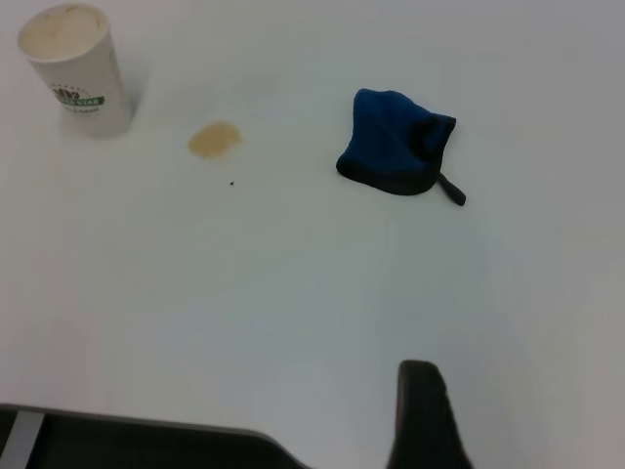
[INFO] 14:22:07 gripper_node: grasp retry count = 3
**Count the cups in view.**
There is one cup.

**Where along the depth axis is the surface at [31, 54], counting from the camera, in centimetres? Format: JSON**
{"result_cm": 49.7}

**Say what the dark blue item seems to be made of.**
Soft fabric

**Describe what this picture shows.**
A white surface holds a pale cup with a printed logo, a small brown spill and a dark blue piece of fabric, with dark gripper parts at the bottom edge.

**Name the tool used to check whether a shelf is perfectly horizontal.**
A spirit level

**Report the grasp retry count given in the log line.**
The grasp retry count is 3.

